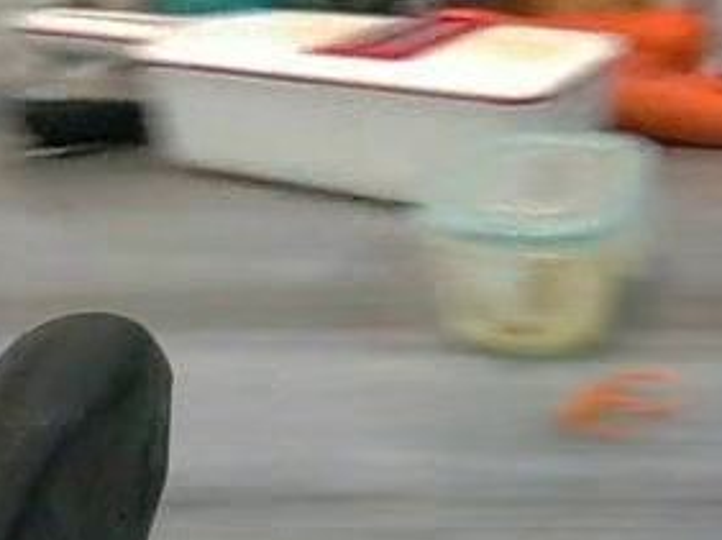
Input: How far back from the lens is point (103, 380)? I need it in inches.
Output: 3.4
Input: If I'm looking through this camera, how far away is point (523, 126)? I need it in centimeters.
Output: 38.5
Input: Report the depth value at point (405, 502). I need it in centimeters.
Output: 23.7
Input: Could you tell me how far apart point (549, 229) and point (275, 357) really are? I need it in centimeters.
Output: 8.6
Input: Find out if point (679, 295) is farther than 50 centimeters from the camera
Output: Nope.
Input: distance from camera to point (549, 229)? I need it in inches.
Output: 11.0
